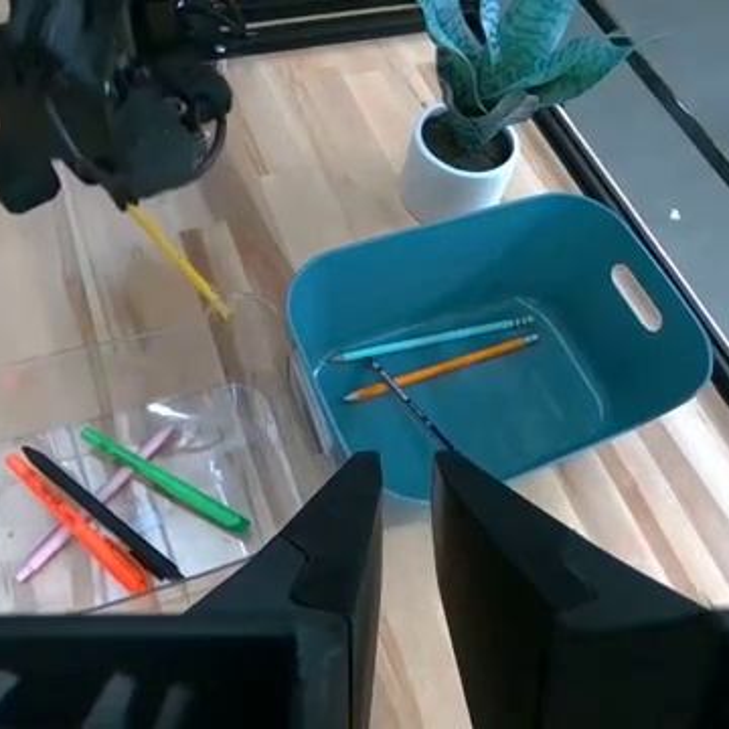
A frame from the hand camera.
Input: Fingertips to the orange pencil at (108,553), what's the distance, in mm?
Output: 398 mm.
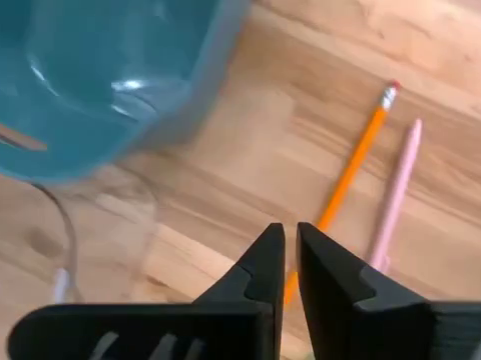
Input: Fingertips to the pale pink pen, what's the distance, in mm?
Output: 145 mm.
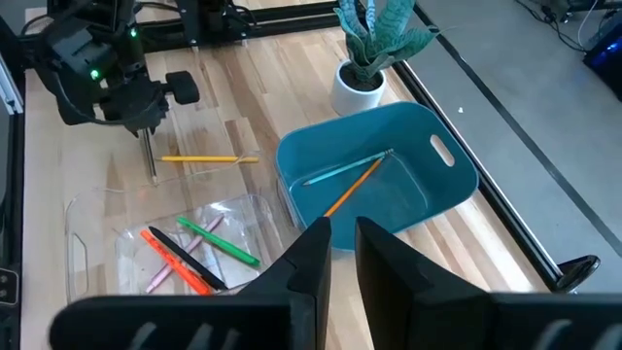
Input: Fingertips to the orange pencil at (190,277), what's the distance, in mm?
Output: 404 mm.
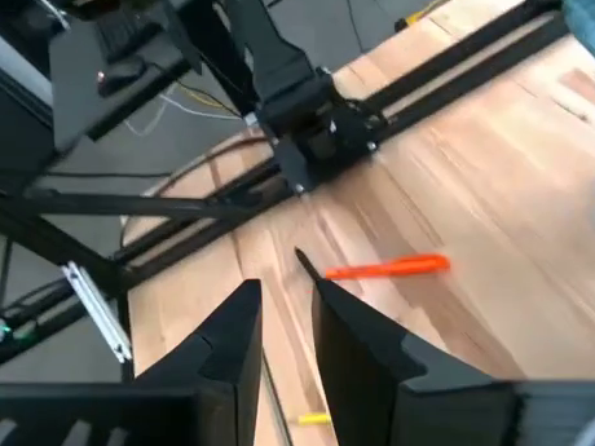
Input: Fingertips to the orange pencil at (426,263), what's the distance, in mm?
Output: 379 mm.
